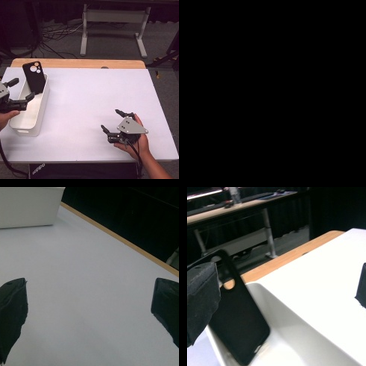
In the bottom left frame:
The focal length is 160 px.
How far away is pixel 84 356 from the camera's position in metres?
0.177

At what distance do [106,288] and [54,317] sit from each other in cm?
11.7

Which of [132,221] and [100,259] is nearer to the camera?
[100,259]

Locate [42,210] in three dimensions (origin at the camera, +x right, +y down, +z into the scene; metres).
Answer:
(-0.108, -0.151, 0.361)

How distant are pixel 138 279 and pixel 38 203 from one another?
268 millimetres

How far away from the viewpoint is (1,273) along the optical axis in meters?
0.228

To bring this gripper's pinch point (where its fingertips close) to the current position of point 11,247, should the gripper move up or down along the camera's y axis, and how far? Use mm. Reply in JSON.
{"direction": "up", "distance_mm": 61}

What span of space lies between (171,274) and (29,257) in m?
0.341

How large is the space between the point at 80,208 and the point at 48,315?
1.635 meters

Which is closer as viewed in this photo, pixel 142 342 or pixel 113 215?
pixel 142 342

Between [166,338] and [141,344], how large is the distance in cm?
4.8

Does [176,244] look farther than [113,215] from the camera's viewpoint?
Yes

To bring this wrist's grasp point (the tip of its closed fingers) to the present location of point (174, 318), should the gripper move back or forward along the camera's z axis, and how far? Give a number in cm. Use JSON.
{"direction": "back", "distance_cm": 3.0}

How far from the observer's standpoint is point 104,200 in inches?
60.54

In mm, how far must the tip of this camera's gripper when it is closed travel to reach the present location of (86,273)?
189

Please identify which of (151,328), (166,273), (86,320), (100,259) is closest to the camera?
(86,320)

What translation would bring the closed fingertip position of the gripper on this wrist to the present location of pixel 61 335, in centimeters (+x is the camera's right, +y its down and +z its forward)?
(-3.1, 6.3, 7.4)

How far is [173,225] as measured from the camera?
1.781 meters

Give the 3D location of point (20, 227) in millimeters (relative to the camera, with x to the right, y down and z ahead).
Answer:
(-157, -111, 355)

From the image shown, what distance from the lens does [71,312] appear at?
0.218 meters

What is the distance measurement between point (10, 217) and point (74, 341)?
0.905 feet

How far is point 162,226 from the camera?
184.6cm

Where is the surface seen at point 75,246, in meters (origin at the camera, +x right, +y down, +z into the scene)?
(-0.032, -0.069, 0.371)

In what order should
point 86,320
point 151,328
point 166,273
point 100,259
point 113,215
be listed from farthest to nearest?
point 113,215 > point 166,273 > point 100,259 > point 151,328 > point 86,320

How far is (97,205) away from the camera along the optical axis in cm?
159.2

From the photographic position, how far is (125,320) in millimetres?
242

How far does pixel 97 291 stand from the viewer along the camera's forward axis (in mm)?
272
